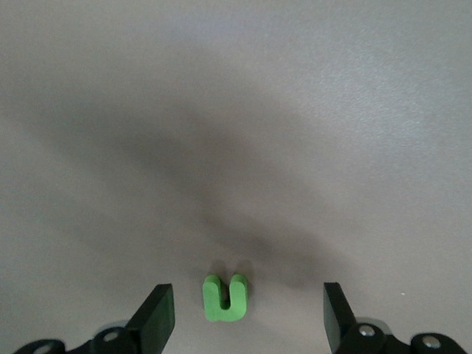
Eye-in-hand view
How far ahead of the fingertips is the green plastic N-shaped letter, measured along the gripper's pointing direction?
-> 0.8 centimeters.
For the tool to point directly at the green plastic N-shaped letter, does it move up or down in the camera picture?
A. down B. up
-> A.
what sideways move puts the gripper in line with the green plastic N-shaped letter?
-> 1.0 centimeters to the left.
